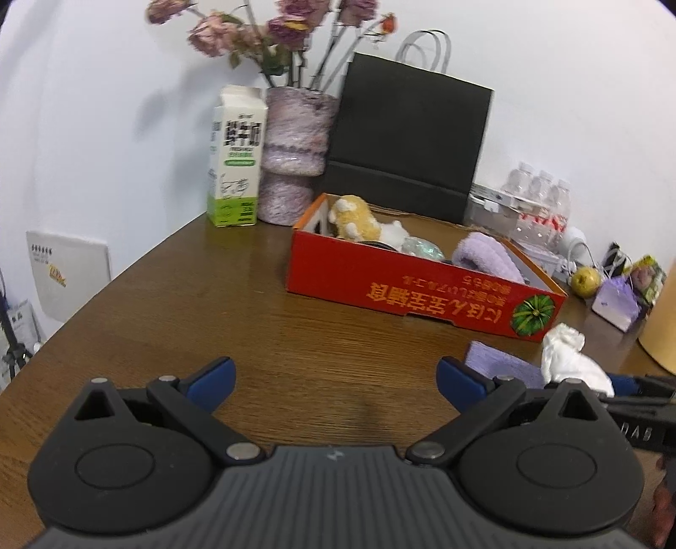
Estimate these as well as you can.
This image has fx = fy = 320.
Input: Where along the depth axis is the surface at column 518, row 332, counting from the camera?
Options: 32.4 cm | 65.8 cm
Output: 32.4 cm
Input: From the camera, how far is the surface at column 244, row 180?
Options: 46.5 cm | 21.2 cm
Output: 46.5 cm
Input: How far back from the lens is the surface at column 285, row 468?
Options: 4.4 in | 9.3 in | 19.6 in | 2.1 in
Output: 2.1 in
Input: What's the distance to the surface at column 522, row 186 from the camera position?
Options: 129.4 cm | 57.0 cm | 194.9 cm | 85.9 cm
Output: 57.0 cm
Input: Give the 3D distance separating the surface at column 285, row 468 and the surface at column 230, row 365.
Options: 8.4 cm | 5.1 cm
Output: 8.4 cm
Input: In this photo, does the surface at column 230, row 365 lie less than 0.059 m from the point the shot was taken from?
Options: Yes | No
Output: No
